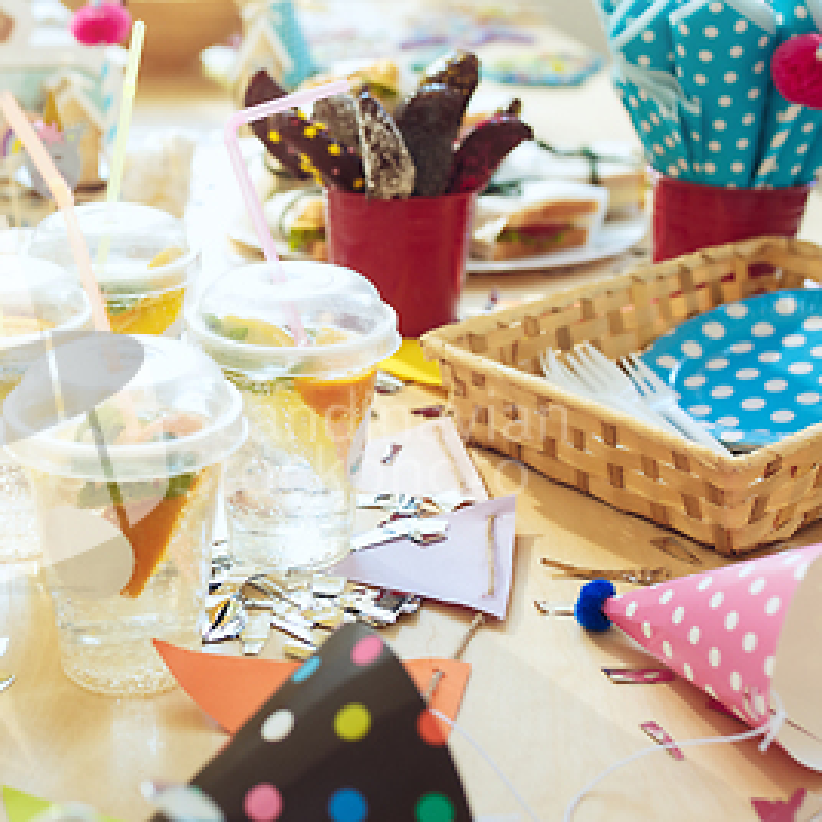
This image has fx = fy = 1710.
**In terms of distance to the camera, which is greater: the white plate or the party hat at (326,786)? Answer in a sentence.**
When the white plate and the party hat at (326,786) are compared by camera distance, the farther is the white plate.

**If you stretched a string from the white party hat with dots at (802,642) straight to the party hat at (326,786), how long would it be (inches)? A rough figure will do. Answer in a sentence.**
The party hat at (326,786) lies at a distance from the white party hat with dots at (802,642) of about 8 inches.

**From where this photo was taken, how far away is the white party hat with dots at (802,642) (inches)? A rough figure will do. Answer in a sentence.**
From where the picture was taken, the white party hat with dots at (802,642) is about 25 inches away.

